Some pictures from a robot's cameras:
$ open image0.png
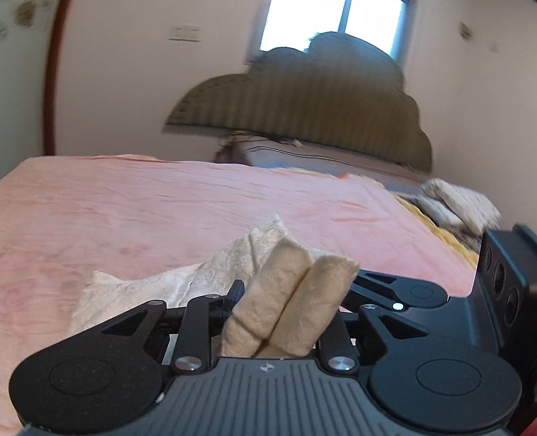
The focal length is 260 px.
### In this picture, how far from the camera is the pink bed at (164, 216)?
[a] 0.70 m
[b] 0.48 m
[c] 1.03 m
[b]

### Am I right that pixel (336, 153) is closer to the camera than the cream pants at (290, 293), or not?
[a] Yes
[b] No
[b]

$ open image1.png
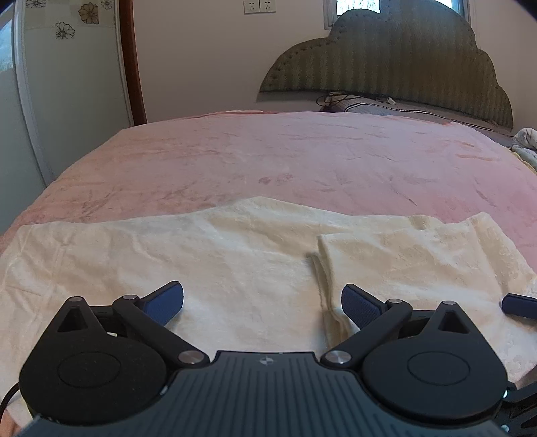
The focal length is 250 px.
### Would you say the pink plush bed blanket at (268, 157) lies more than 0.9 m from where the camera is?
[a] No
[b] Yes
[a]

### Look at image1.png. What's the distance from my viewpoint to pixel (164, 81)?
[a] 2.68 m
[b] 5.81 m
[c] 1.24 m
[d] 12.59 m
[c]

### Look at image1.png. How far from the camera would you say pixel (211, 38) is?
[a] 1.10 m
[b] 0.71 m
[a]

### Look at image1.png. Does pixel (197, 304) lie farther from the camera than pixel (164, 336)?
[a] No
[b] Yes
[b]

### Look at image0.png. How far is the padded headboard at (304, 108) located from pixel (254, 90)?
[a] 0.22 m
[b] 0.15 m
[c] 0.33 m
[c]

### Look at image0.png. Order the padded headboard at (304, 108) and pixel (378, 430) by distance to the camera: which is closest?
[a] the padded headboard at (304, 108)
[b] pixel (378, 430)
[b]

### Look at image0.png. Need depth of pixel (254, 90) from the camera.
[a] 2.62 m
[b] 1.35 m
[b]

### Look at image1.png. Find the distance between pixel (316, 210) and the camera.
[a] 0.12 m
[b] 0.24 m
[b]

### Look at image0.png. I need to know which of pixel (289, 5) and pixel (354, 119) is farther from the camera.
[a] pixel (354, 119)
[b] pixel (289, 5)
[a]

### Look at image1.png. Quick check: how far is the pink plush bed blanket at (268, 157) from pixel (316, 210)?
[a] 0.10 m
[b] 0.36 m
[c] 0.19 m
[c]

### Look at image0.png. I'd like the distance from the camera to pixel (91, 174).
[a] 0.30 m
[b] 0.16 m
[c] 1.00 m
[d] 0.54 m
[d]

